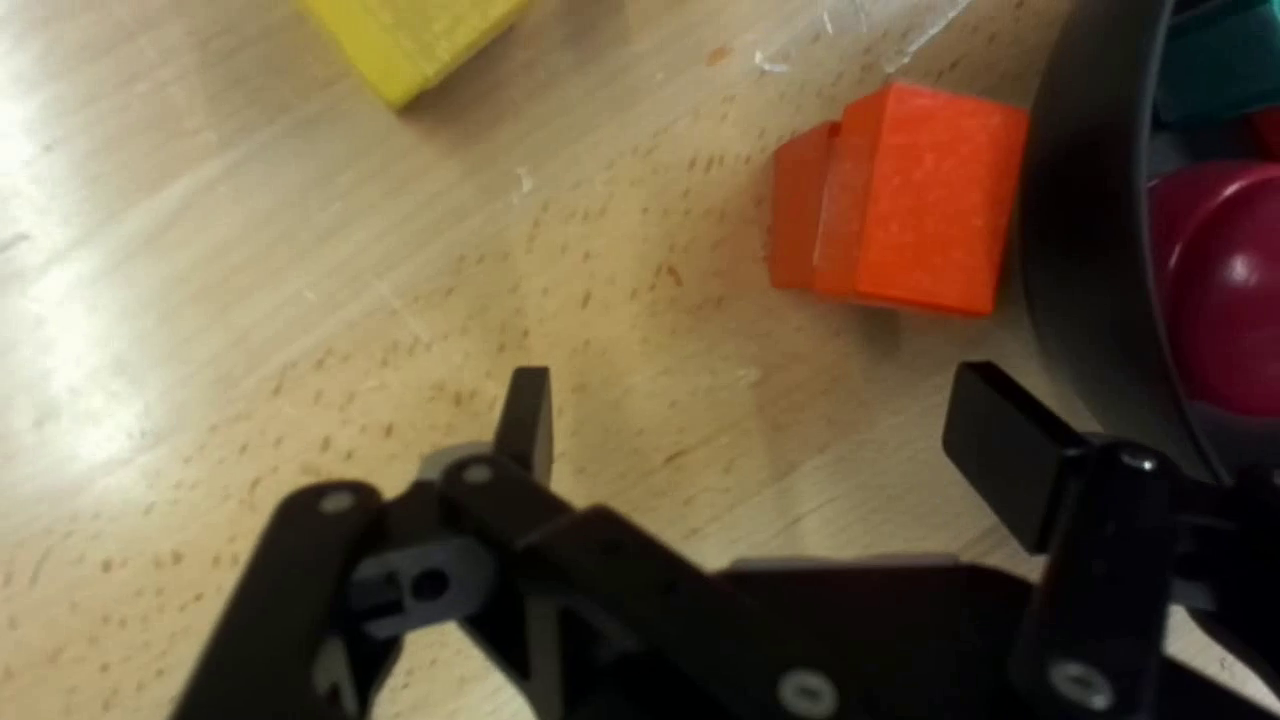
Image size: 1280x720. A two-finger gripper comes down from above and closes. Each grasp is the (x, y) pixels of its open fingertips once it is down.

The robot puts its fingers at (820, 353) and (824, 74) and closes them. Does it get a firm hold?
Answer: Yes

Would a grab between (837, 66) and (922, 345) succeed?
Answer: Yes

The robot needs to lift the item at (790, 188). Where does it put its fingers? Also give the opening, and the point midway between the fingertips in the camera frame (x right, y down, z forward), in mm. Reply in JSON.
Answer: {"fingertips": [[848, 380], [877, 46]], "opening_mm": 71, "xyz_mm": [48, -32, 158]}

